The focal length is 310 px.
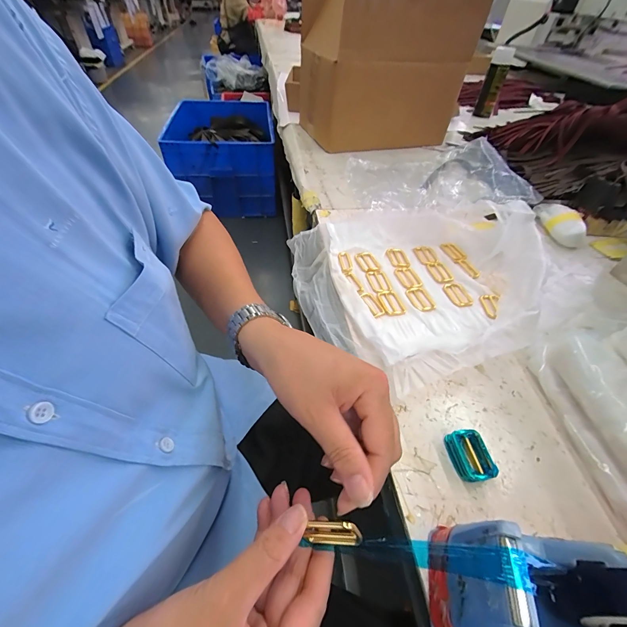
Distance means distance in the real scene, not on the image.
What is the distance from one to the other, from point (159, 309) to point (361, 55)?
900mm

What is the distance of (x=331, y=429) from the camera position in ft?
0.71

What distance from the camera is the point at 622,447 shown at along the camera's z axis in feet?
0.88

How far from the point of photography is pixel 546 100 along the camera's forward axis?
1.21 m

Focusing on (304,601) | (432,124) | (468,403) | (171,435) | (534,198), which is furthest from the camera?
(432,124)

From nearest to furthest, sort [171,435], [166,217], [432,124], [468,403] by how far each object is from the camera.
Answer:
[171,435], [166,217], [468,403], [432,124]

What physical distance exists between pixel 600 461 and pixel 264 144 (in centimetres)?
192.9

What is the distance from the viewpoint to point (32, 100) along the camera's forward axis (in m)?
0.16

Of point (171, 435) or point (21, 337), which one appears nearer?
point (21, 337)

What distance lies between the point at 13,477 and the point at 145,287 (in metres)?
0.12

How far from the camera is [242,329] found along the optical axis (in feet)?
0.89

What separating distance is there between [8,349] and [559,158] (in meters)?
1.02

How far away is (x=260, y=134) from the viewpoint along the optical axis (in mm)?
2137

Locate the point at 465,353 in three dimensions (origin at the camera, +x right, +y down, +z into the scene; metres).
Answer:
(0.172, 0.045, 0.348)

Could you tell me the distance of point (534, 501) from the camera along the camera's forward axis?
281mm

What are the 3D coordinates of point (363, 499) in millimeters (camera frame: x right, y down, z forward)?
(33, 121, 201)

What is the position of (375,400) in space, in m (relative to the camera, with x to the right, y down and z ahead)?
(0.044, 0.063, 0.222)

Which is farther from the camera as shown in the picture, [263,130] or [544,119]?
[263,130]

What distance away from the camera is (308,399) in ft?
0.72

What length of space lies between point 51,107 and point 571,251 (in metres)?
0.73

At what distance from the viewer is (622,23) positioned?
1.52 m

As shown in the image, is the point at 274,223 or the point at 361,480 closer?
the point at 361,480

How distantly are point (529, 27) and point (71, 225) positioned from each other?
282.4cm
